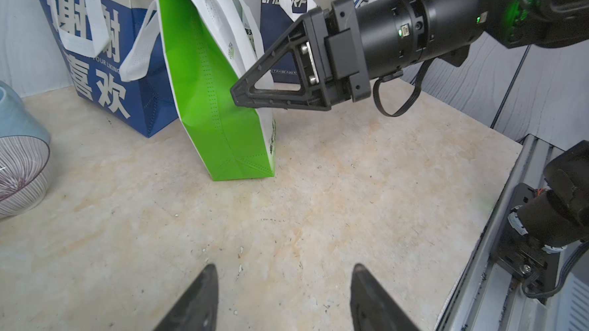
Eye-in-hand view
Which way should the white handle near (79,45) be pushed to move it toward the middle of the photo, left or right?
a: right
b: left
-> a
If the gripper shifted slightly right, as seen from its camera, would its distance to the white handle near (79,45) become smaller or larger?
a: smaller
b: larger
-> b
